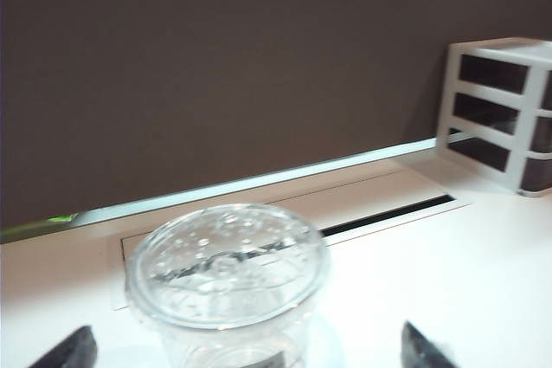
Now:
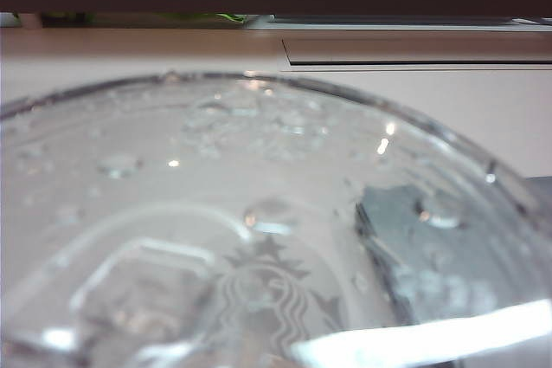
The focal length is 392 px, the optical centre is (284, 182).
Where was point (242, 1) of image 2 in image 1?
[65, 200]
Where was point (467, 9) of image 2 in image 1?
[323, 152]
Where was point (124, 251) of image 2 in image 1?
out of view
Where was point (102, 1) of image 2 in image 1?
out of view
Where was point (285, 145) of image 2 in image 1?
out of view
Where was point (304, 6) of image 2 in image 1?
[147, 188]
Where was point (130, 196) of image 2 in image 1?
out of view
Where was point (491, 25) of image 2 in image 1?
[350, 157]
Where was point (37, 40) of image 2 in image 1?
out of view
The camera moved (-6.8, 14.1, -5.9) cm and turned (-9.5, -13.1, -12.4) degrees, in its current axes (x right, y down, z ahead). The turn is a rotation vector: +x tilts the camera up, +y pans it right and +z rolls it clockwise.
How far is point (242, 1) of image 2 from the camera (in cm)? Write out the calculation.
Match in image 1: (65, 200)
Lens distortion: small
Without the rotation = (65, 200) rotated by (9.5, 13.1, 12.4) degrees = (176, 102)
Disparity in y = 102 - 1 = 101 px
Pixels from centre = 102 - 182 = -80 px
Depth = (focal length × move down - pixels from centre × move ahead) / disparity = (392 × 14.1 - (-80) × (-5.9)) / 101 = (5527.2 - 472) / 101 = 5055.2 / 101 = 50.1 cm
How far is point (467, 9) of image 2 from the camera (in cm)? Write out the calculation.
Match in image 1: (323, 152)
Lens distortion: small
Without the rotation = (323, 152) rotated by (9.5, 13.1, 12.4) degrees = (433, 102)
Disparity in y = 102 - 9 = 93 px
Pixels from centre = 102 - 182 = -80 px
Depth = (focal length × move down - pixels from centre × move ahead) / disparity = (392 × 14.1 - (-80) × (-5.9)) / 93 = (5527.2 - 472) / 93 = 5055.2 / 93 = 54.4 cm
